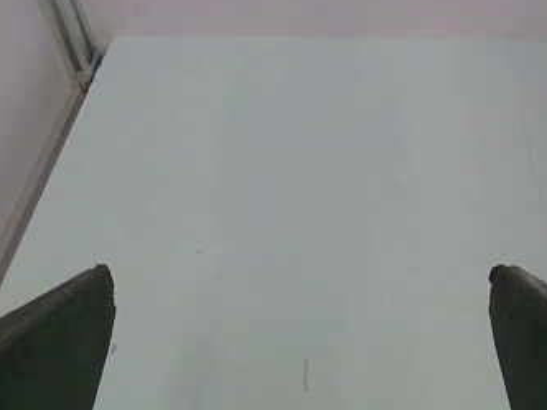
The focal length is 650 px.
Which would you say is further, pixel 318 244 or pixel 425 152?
pixel 425 152

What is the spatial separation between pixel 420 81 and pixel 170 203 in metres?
0.270

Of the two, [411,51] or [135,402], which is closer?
[135,402]

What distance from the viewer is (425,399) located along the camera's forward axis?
41.5 cm

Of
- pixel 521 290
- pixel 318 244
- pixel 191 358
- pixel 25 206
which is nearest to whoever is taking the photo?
pixel 521 290

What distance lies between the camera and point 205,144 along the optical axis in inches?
23.18

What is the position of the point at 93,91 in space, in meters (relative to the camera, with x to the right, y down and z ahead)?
(-0.178, -0.113, 0.649)

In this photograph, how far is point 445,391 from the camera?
0.417m

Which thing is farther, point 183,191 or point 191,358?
point 183,191

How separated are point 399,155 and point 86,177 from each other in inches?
10.83

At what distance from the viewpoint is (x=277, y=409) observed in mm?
420

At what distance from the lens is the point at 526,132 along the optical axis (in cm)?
56.6

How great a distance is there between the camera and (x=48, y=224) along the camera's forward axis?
54.1cm

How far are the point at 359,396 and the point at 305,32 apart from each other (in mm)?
407

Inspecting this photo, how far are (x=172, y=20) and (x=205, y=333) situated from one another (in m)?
0.378

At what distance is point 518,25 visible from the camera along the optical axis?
2.112 ft

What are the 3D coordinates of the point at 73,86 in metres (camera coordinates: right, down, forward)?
(-0.220, -0.131, 0.721)

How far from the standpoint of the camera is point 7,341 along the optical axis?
102 millimetres

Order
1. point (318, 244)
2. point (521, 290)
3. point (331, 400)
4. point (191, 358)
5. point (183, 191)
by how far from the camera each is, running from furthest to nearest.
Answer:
1. point (183, 191)
2. point (318, 244)
3. point (191, 358)
4. point (331, 400)
5. point (521, 290)

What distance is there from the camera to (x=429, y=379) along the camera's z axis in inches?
16.67

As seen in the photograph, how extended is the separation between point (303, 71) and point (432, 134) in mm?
150

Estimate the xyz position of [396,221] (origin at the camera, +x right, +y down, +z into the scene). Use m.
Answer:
(0.099, 0.013, 0.512)

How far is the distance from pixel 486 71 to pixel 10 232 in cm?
47.0
